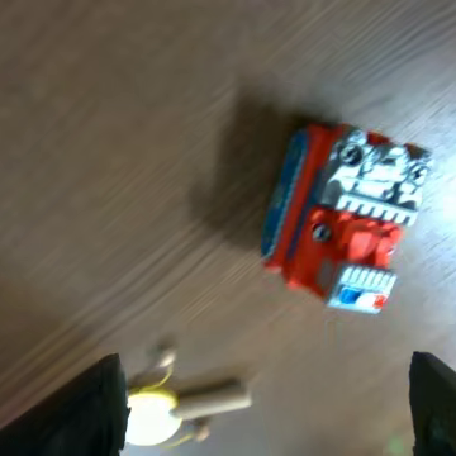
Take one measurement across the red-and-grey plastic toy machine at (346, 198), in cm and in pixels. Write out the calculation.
Actual size ≈ 8.7 cm
Endpoints: (316, 294), (368, 132)
Apparent size = √((368 - 316)² + (294 - 132)²) = 170 px
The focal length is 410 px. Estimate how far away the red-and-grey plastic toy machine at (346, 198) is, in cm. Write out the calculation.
Distance = focal length × actual size / apparent size = 410 × 8.7 / 170 = 21.0 cm
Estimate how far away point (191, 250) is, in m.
0.27
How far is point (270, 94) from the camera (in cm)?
24.1
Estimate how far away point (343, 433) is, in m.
0.36
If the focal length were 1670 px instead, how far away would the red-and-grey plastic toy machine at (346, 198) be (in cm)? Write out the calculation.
Distance = focal length × actual size / apparent size = 1670 × 8.7 / 170 = 85.5 cm
